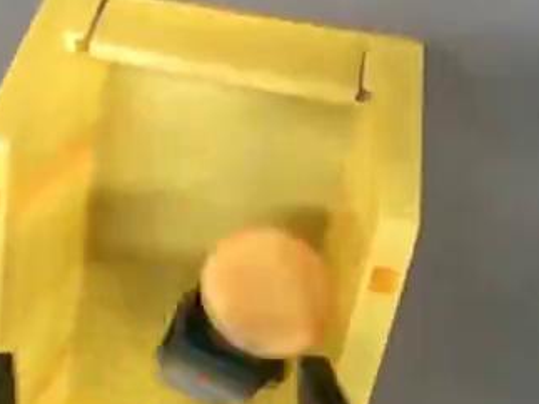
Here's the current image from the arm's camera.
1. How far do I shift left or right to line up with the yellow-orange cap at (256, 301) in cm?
It's 2.7cm right.
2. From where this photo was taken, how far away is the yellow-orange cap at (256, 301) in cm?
Close to 19.9cm.
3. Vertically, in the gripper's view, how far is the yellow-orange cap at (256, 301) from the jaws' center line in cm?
Looks like 0.4cm up.
